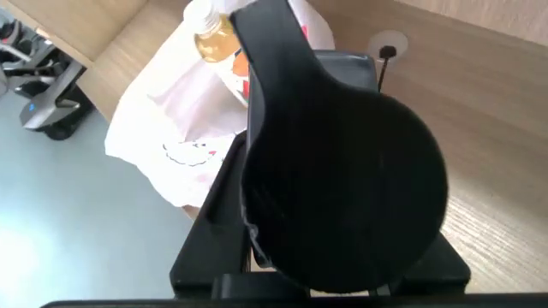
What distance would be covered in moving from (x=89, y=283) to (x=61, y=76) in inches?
47.25

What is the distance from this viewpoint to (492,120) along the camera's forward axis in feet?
1.109

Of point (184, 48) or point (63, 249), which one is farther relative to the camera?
point (63, 249)

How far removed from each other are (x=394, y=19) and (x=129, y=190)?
145.4 cm

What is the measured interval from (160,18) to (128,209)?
3.469 feet

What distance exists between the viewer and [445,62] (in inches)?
15.29

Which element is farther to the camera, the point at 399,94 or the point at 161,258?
the point at 161,258

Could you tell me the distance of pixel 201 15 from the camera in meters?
0.312

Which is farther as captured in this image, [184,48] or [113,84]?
[113,84]

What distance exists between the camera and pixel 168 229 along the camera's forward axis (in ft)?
4.255

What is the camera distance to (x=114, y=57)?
0.692 m

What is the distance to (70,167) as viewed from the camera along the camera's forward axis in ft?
5.521

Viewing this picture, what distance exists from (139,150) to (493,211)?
17.74 inches

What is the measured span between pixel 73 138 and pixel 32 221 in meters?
0.539

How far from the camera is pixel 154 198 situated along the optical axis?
1393 millimetres

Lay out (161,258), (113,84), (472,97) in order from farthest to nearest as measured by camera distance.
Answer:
(161,258) > (113,84) > (472,97)

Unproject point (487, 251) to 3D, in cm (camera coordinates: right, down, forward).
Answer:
(22.5, 10.5, 29.0)

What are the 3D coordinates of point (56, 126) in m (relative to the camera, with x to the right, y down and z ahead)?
(-1.317, -0.159, 1.681)

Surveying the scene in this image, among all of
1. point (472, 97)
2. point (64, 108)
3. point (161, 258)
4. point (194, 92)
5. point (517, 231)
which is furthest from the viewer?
point (64, 108)

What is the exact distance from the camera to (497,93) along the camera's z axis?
34.8 cm

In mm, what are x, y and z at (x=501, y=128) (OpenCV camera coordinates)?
(274, -28, 332)

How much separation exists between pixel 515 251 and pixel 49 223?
197.6 cm

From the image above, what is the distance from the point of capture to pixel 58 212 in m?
1.556
